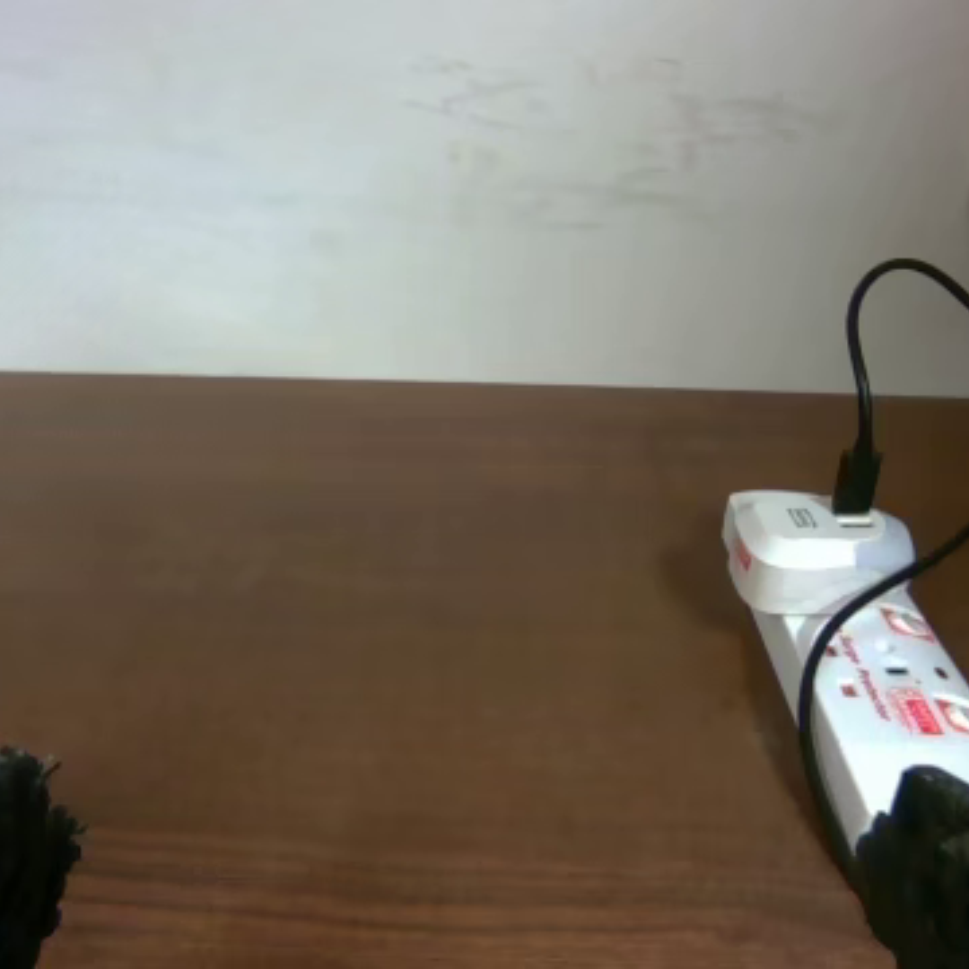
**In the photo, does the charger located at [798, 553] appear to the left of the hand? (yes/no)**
No

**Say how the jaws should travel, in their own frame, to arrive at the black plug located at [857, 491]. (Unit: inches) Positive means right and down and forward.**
6.2, 3.2, 10.1

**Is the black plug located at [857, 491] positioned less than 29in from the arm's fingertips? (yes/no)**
Yes

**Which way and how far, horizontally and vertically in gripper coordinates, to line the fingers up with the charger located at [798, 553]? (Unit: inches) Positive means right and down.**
5.0, 3.9

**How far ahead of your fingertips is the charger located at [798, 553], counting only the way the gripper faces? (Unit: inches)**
9.2

